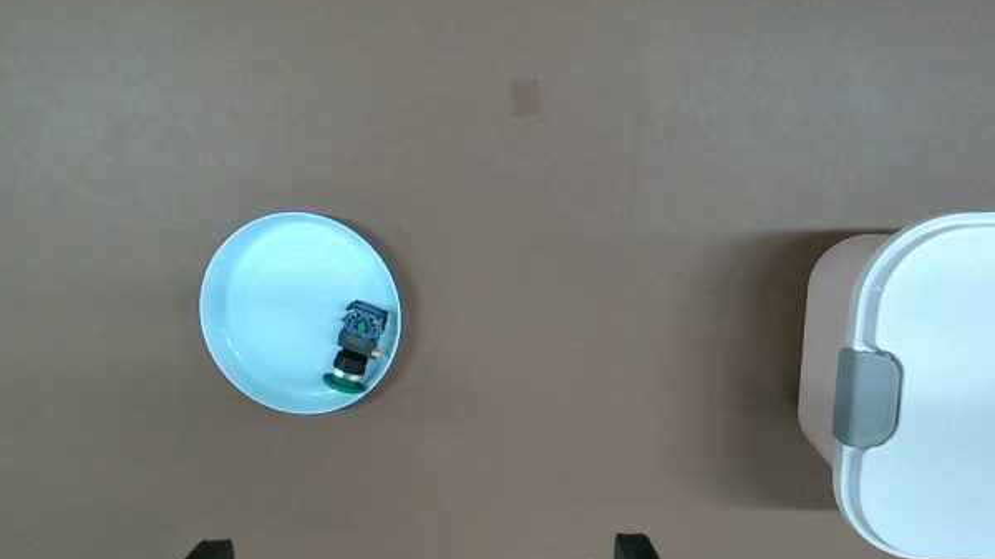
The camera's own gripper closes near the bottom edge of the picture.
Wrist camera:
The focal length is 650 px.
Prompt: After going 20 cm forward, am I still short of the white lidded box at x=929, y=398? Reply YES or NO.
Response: YES.

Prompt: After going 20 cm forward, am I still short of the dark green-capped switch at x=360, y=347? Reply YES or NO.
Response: YES.

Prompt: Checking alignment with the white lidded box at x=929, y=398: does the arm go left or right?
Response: Right.

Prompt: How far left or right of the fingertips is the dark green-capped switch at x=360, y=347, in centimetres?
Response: 8.6 cm left.

